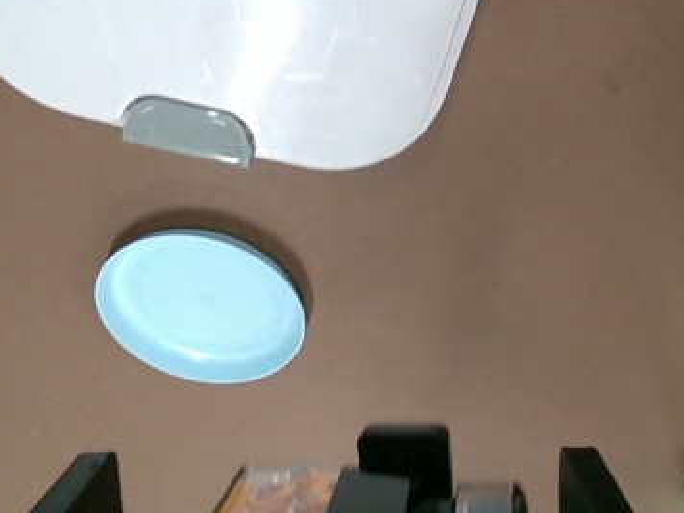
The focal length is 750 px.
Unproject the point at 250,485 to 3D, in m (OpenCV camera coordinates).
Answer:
(-0.026, 0.067, 0.228)

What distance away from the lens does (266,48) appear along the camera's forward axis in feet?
1.13

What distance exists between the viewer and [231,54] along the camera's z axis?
34.8cm

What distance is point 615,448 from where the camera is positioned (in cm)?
77.7

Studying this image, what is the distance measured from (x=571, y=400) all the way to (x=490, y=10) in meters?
0.42

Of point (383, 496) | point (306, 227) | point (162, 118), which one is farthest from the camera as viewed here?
point (306, 227)

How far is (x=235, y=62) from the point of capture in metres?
0.35

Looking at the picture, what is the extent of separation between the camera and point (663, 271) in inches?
24.01

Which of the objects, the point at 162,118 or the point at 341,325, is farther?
the point at 341,325

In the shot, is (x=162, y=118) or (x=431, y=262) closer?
(x=162, y=118)

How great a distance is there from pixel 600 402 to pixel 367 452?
1.857 ft

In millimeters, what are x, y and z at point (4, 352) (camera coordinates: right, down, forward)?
(-336, 94, 774)

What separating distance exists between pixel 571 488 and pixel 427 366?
586 mm

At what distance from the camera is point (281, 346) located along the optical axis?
2.309ft

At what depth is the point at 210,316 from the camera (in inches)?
27.44

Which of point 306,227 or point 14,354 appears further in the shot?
point 14,354

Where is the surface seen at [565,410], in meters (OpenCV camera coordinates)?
(0.224, 0.153, 0.744)

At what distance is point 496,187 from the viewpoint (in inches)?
22.50

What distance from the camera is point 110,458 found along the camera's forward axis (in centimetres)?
15.4

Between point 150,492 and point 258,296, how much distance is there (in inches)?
15.33

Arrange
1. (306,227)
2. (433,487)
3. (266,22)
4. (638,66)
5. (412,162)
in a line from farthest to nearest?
(306,227)
(412,162)
(638,66)
(266,22)
(433,487)

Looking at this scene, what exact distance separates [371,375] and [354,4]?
18.65 inches

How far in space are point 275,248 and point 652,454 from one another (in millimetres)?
459
